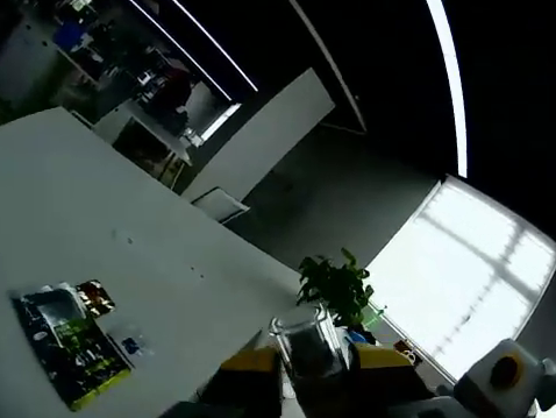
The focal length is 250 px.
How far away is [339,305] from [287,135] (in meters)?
2.586

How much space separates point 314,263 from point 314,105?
260.2 centimetres

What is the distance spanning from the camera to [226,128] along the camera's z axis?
3006 mm

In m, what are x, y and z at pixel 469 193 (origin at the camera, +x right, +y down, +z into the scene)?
(2.160, -0.234, 2.177)

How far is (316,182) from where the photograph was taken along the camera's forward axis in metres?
3.476

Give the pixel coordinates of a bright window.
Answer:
[462,275]

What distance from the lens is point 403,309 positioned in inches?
80.68

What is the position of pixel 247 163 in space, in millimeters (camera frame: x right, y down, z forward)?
(-393, -571, 3043)

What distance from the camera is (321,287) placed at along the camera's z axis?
0.983 meters

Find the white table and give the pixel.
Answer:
(71, 188)

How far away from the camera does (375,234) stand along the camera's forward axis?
8.602 feet

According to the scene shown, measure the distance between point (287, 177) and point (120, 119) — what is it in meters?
2.619

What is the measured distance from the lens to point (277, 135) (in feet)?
10.014

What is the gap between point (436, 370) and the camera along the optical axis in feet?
4.847

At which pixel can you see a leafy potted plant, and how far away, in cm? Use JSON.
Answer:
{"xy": [337, 287], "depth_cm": 95.9}

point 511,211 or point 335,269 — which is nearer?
point 335,269

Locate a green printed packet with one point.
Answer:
[66, 345]

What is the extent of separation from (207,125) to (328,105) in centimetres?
329.8

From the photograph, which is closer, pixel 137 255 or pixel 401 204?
pixel 137 255

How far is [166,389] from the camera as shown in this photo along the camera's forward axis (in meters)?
0.243

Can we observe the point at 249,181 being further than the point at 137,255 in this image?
Yes
